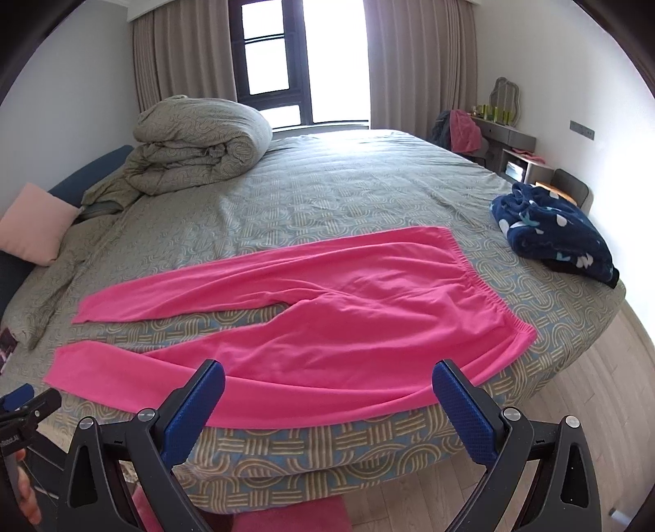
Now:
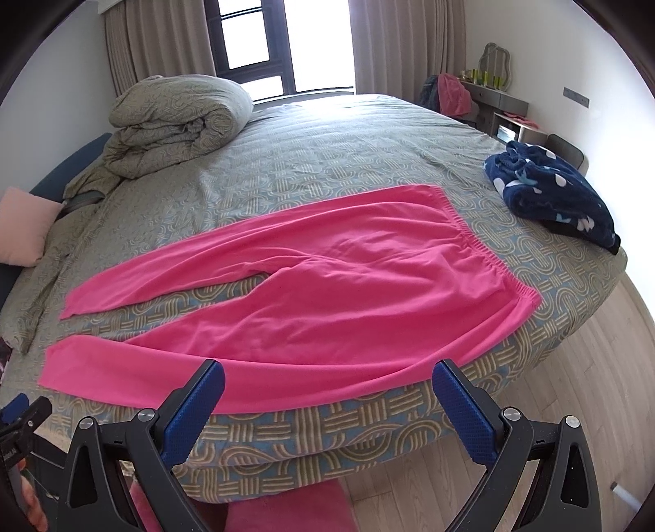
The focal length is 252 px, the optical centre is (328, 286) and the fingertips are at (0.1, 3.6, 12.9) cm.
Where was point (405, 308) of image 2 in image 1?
[412, 342]
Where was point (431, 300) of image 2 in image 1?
[435, 335]
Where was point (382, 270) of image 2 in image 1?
[392, 306]
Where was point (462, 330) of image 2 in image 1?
[463, 362]
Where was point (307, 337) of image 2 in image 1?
[323, 363]
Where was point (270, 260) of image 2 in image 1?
[290, 291]
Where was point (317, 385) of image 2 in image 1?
[330, 407]
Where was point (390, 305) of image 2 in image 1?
[399, 338]
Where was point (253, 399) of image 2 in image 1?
[270, 416]
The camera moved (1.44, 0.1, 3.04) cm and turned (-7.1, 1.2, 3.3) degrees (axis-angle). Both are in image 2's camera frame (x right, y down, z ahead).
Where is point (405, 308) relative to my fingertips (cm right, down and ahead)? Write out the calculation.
Same point in image 1: (412, 342)
Lens distortion: small
With the camera's turn undone = (412, 342) rotated by (7.1, -1.2, -3.3) degrees = (407, 305)
Shift in y = 305 - 308 = -3 px, too small to triangulate
Estimated depth: about 26.7 cm
Right of the camera: about 8.4 cm
Down from the camera: about 2.5 cm
From the fingertips = (right, down, depth) - fingertips = (8.4, 2.5, 26.7) - (0.1, 3.6, 12.9) = (8.3, -1.1, 13.8) cm
Between the fingers? no
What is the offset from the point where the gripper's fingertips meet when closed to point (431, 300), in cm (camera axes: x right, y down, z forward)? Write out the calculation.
Same point in image 1: (435, 335)
Lens distortion: small
With the camera's turn undone = (435, 335) rotated by (7.1, -1.2, -3.3) degrees = (429, 297)
Shift in y = 297 - 300 = -3 px, too small to triangulate
Estimated depth: about 26.6 cm
Right of the camera: about 11.5 cm
Down from the camera: about 1.6 cm
From the fingertips = (right, down, depth) - fingertips = (11.5, 1.6, 26.6) - (0.1, 3.6, 12.9) = (11.4, -2.0, 13.7) cm
Between the fingers? no
